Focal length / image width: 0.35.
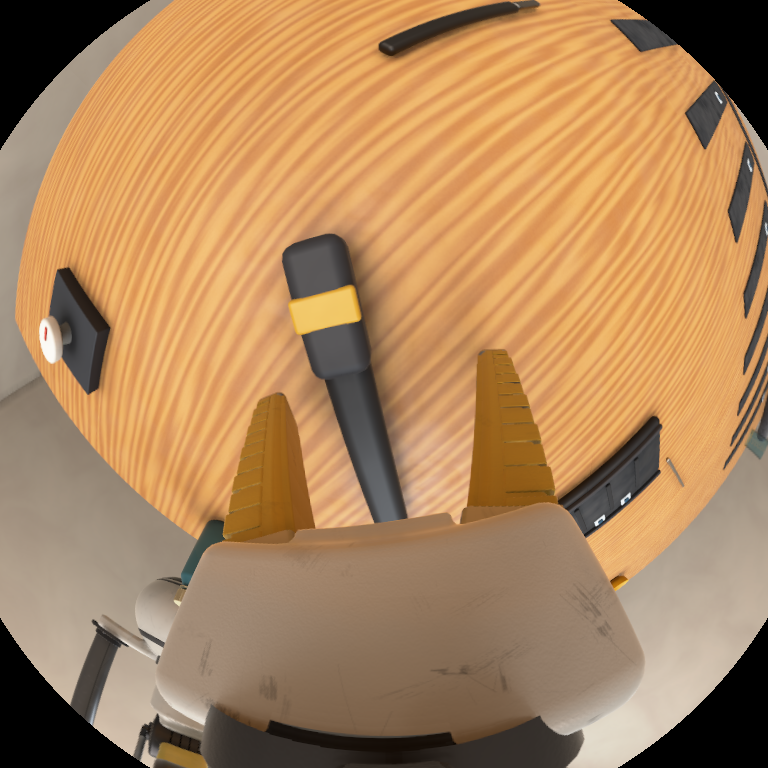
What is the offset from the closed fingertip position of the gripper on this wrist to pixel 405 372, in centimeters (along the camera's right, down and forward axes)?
(1.7, -1.3, 3.8)

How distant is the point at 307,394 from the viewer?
0.213m

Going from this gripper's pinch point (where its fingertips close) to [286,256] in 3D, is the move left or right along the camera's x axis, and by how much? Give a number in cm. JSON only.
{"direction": "left", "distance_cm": 5.5}

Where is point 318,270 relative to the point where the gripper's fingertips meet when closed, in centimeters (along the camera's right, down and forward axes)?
(-3.6, -6.8, -2.9)

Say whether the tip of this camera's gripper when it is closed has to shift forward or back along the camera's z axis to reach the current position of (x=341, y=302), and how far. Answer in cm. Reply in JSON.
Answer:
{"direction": "back", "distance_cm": 2.2}

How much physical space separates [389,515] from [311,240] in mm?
231

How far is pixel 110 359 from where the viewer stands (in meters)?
0.192

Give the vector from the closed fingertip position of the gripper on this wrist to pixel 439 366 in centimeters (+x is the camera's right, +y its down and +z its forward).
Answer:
(4.4, -1.8, 3.7)

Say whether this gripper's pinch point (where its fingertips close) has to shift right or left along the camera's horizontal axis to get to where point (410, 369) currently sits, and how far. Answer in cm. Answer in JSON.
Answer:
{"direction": "right", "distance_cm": 2.1}

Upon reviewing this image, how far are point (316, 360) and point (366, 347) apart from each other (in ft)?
0.104

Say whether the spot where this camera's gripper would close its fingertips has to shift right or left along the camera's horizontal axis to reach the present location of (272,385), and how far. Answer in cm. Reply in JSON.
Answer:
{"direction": "left", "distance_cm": 9.0}

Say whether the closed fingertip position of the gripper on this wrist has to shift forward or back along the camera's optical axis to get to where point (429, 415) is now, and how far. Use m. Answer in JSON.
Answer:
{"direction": "forward", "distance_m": 0.054}

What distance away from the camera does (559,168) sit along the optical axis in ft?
0.451

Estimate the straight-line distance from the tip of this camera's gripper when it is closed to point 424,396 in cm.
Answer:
5.8

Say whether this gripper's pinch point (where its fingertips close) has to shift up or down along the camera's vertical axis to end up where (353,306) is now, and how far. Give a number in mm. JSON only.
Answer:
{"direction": "up", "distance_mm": 48}

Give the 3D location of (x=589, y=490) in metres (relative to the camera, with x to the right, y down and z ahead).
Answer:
(0.257, 0.133, 0.252)

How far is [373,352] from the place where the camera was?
0.656 ft

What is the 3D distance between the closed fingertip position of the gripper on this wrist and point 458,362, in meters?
0.072

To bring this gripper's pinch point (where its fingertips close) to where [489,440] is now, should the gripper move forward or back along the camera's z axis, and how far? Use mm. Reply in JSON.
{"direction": "back", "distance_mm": 87}
